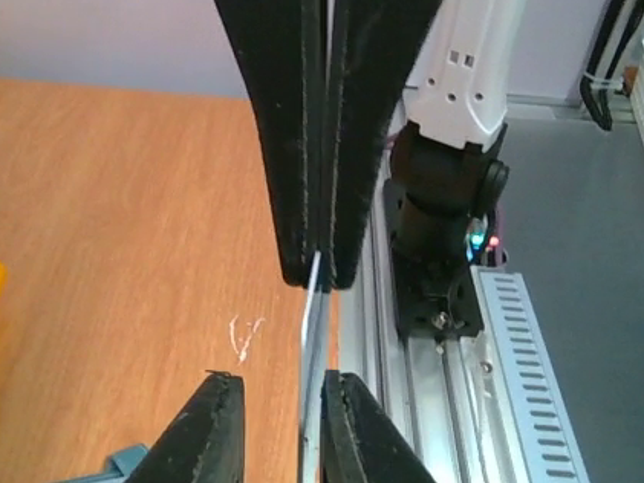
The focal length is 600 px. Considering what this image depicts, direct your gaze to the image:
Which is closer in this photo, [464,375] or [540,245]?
[464,375]

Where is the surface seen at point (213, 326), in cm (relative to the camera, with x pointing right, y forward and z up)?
(-8.7, 48.1, -6.7)

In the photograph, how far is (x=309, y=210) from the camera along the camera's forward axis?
99mm

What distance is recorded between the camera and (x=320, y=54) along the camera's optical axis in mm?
88

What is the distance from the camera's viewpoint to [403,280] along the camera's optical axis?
0.52m

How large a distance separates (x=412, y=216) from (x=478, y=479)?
0.668 feet

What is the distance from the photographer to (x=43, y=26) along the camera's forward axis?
0.72 metres

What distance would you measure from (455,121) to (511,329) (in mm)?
186

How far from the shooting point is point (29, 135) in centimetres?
64.2

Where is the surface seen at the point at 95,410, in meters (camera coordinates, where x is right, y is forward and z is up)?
(-0.159, 0.417, -0.118)

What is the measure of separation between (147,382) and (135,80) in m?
0.48

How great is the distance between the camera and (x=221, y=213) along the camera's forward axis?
58.1cm

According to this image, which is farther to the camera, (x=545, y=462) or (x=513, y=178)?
(x=513, y=178)

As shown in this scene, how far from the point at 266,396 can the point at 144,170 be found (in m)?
0.29

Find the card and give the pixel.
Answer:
(312, 338)

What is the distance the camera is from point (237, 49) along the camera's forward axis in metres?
0.09

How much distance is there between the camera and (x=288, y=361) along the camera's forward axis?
1.533ft

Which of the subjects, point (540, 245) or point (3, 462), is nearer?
point (3, 462)
